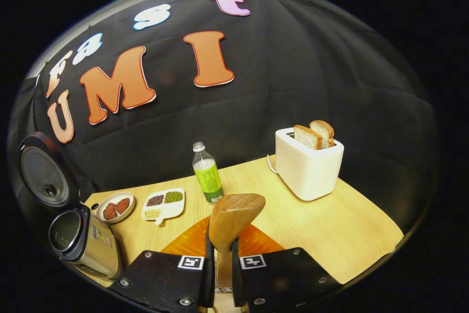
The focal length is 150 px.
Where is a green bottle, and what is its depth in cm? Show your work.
Location: (208, 174)
Edges: (196, 175), (217, 168)
Span in the image = sqrt((217 - 196)**2 + (175 - 168)**2) = 22 px
Actual span ~ 5.8 cm
Depth = focal length * actual span / span in the image = 150 * 5.8 / 22 = 39.5 cm
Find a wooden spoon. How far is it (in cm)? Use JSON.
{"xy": [233, 217], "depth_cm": 8.3}
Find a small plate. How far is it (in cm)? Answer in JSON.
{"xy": [114, 207], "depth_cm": 44.7}
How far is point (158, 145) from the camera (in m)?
0.575
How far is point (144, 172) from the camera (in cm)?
61.6
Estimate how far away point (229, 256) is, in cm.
8.8
